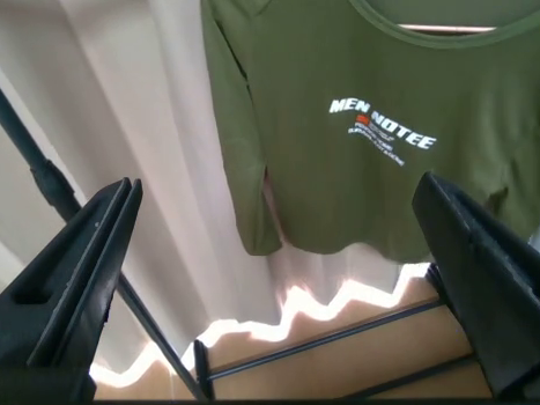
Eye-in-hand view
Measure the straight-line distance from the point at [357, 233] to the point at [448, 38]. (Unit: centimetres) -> I get 34.6 cm.
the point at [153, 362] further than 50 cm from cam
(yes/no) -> yes
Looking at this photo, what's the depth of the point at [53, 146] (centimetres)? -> Around 54.3 cm.
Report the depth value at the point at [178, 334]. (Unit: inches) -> Looks like 40.3 in.
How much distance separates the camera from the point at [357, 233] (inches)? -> Around 25.4 in.
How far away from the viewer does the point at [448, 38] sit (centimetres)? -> Depth: 37.0 cm.
